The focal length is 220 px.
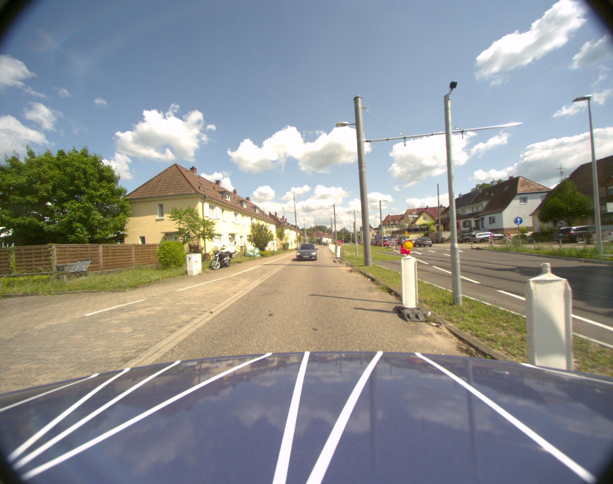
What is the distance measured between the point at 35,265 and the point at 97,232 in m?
9.18

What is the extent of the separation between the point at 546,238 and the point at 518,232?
10.3 meters

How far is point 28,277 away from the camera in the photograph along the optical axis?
9.23m

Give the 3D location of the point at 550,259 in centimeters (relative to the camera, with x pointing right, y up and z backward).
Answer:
(1455, -89, -1289)

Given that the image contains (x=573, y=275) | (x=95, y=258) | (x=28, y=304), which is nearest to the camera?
(x=28, y=304)

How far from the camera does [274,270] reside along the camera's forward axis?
13061 mm

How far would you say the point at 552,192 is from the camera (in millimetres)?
29404

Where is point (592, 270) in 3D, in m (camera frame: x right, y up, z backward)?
(11.53, -1.06, -8.72)

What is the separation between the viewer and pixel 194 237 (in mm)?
17926

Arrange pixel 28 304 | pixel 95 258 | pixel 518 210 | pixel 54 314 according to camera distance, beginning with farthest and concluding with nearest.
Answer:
1. pixel 518 210
2. pixel 95 258
3. pixel 28 304
4. pixel 54 314

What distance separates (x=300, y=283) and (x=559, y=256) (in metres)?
15.9

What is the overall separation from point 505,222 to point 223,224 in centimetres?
4318

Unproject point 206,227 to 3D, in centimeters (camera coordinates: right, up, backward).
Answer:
(-819, 139, -1737)

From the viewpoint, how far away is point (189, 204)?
19.6 meters

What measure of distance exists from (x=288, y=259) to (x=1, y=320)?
17251mm

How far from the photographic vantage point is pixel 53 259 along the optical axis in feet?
30.6

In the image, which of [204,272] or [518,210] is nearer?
[204,272]

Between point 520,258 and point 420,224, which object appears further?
point 420,224

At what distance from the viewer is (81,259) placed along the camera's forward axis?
10.4 m

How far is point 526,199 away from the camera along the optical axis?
3489 centimetres

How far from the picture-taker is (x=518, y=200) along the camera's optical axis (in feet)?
114

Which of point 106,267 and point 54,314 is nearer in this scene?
point 54,314

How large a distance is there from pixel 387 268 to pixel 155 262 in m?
15.2
